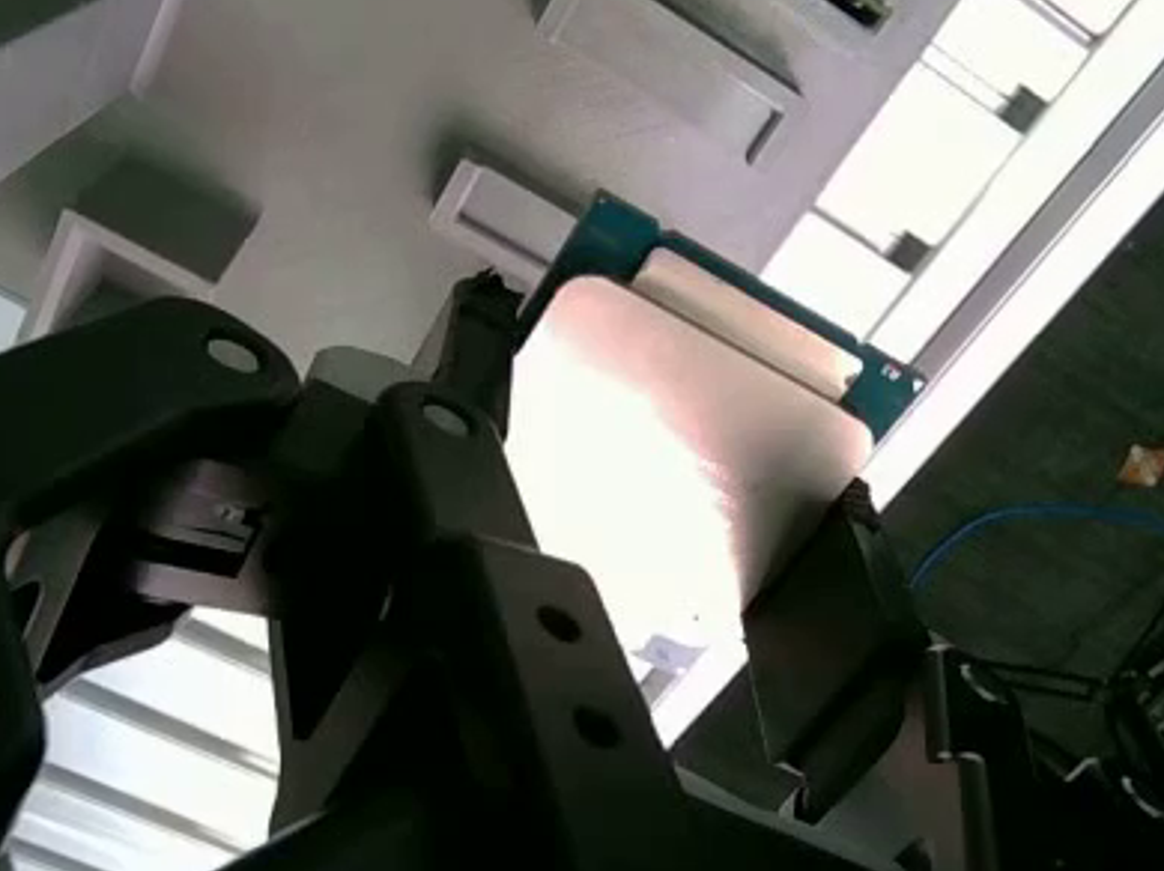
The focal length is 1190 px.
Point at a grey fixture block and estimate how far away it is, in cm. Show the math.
Pixel: (598, 16)
Edge pixels: (647, 94), (690, 26)
Size in the image = √((690 − 647)² + (94 − 26)²) = 80 px
Actual size ≈ 1.6 cm
Distance = focal length × actual size ÷ size in the image = 1190 × 1.6 ÷ 80 = 23.8 cm
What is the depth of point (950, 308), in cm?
29.0
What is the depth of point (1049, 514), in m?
1.255
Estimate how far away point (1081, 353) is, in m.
1.157
